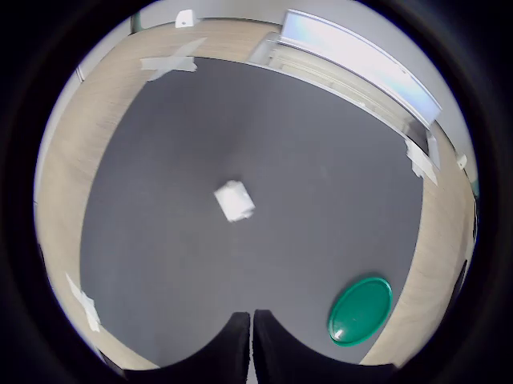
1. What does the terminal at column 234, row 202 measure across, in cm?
2.4 centimetres.
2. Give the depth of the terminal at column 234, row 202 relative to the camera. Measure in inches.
7.3 inches.
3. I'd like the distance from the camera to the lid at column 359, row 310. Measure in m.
0.180 metres.
